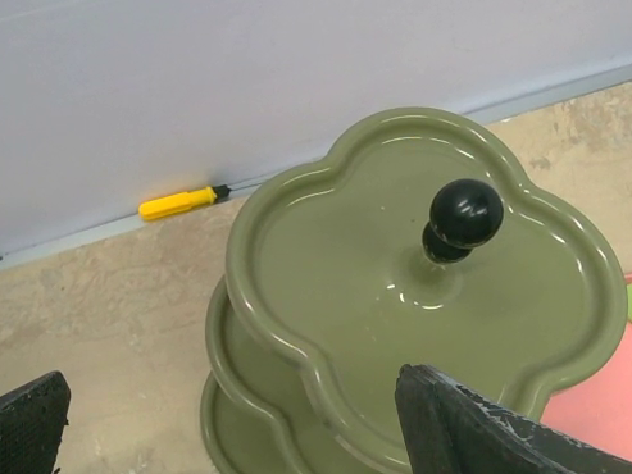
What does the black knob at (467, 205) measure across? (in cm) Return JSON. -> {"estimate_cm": 3.9}
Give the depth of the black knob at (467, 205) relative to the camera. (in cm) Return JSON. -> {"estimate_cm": 22.5}
